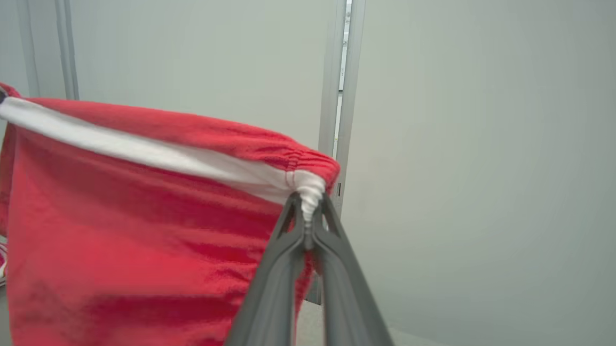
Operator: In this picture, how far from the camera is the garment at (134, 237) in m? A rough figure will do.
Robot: approximately 0.16m
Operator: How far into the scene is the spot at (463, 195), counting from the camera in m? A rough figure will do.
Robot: approximately 0.49m
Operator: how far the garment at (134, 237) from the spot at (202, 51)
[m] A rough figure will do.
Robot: approximately 0.57m
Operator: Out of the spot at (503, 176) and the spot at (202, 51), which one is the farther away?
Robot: the spot at (202, 51)
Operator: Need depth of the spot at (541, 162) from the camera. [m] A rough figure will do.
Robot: approximately 0.44m
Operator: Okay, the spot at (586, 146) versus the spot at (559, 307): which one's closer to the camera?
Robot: the spot at (586, 146)
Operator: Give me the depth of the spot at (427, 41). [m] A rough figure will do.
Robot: approximately 0.45m
